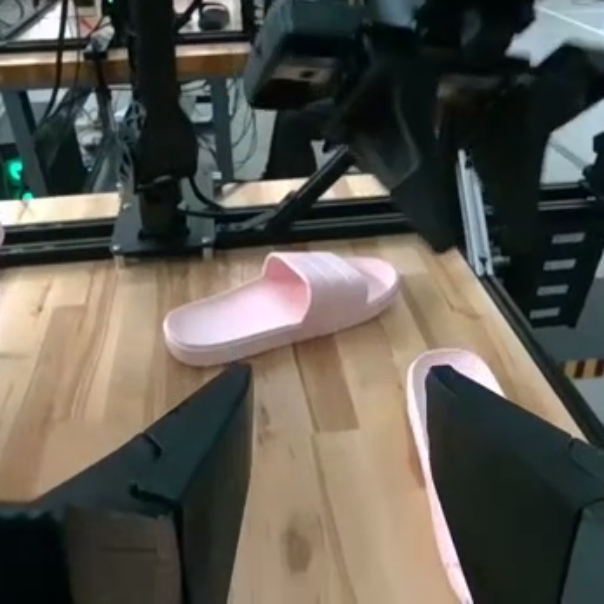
Prompt: What is the true length of the pink slide at pixel (321,291), not its size in pixels? Roughly is fine.
Response: 26 cm

Prompt: Camera-to-pink slide at pixel (321,291) range? Roughly is fine.
Response: 56 cm

